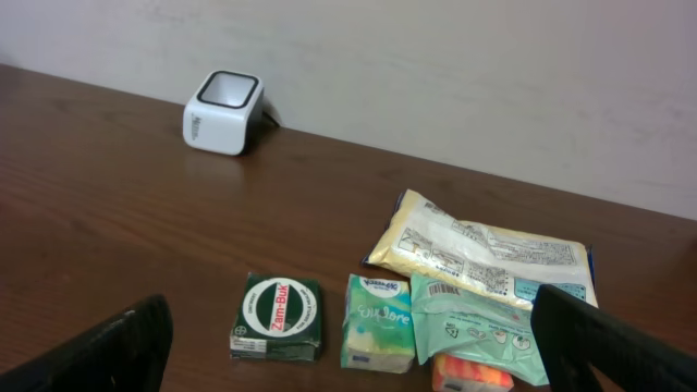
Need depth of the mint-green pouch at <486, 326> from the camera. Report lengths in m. approximately 0.245 metres
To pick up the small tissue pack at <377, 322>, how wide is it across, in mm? approximately 52 millimetres
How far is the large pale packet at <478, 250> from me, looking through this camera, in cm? approximately 35.0 centimetres
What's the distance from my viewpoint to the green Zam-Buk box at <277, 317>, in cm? approximately 25.5 centimetres
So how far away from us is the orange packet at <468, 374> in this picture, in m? approximately 0.237 metres
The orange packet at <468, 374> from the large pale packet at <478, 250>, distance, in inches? approximately 5.5 inches
